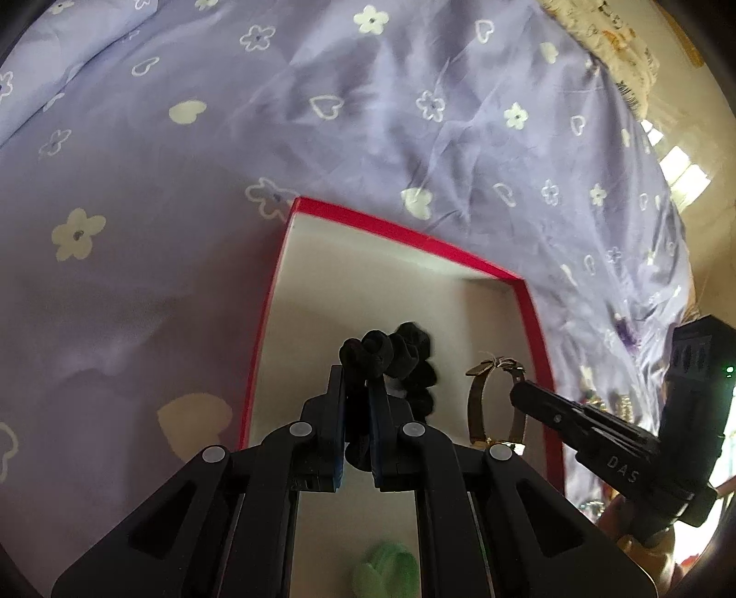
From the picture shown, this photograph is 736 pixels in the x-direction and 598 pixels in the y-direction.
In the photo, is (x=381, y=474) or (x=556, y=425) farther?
(x=556, y=425)

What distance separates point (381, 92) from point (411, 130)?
5.9 centimetres

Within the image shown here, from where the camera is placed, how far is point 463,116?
0.300m

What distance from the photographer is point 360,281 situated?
0.609ft

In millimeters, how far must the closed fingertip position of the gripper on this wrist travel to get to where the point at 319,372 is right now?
24

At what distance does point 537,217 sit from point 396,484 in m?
0.395

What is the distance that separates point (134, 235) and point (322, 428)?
15.5cm

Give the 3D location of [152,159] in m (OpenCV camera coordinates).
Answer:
(-0.155, -0.109, 0.155)

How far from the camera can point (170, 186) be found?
0.505ft

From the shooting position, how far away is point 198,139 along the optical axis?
179mm

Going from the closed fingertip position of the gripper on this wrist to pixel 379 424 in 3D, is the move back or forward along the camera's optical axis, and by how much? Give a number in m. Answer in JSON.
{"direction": "back", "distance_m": 0.048}

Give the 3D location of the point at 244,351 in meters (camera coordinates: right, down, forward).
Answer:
(-0.056, 0.024, 0.135)

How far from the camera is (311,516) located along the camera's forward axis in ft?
0.344

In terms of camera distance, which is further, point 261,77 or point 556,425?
point 261,77

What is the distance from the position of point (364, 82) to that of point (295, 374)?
0.311 m

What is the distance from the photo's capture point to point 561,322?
0.263 m

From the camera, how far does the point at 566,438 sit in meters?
0.113

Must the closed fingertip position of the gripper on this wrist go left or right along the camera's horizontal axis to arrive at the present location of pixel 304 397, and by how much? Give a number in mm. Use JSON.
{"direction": "left", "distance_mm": 25}

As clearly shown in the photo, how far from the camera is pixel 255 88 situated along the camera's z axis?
223 millimetres

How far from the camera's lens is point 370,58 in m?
0.242

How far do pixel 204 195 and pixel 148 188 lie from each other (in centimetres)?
4.5

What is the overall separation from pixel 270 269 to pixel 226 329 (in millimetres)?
45

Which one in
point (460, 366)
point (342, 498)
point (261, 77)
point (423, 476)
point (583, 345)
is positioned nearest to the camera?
point (423, 476)

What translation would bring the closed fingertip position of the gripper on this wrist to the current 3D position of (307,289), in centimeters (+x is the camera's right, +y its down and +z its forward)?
(-2.8, -4.3, 3.7)

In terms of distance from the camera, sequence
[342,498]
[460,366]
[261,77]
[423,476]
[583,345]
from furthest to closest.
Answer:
[583,345] → [261,77] → [460,366] → [342,498] → [423,476]

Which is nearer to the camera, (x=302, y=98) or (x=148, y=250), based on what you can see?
(x=148, y=250)

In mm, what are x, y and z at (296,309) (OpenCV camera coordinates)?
(-33, 4, 159)
